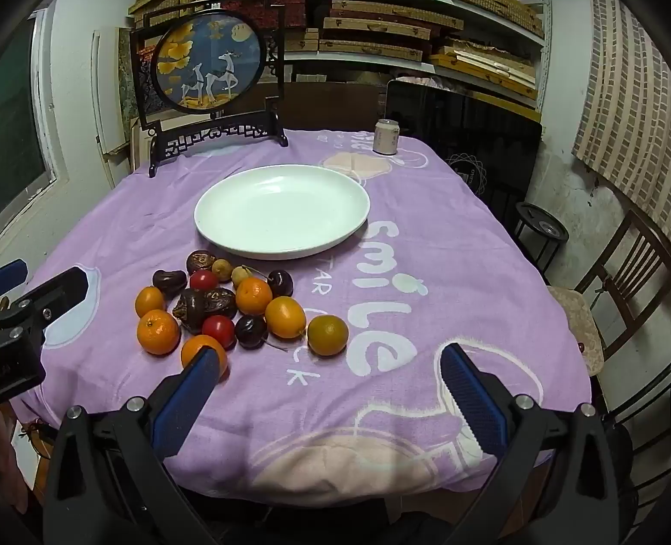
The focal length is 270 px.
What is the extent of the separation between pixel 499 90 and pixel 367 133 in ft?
3.434

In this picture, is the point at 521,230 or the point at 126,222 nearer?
the point at 126,222

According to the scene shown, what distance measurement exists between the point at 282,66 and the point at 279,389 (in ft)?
2.459

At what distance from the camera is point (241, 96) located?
0.571 metres

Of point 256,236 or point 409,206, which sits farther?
point 409,206

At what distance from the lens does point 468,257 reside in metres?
0.340

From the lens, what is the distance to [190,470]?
0.136 meters

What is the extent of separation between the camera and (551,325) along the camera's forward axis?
0.247 m

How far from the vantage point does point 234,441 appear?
160mm

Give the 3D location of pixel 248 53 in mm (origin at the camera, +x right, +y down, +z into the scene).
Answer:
(-224, -572, 488)

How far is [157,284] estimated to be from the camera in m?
0.247

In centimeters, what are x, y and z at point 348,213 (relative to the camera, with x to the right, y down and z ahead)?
(2.0, -8.8, 38.6)

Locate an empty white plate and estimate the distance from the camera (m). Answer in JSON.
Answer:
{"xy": [282, 212], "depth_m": 0.390}

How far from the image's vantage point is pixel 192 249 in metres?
0.325

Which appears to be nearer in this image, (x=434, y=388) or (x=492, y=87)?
(x=434, y=388)

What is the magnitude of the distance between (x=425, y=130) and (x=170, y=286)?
1343mm

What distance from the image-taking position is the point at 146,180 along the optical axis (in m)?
0.517

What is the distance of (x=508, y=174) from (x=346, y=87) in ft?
3.414
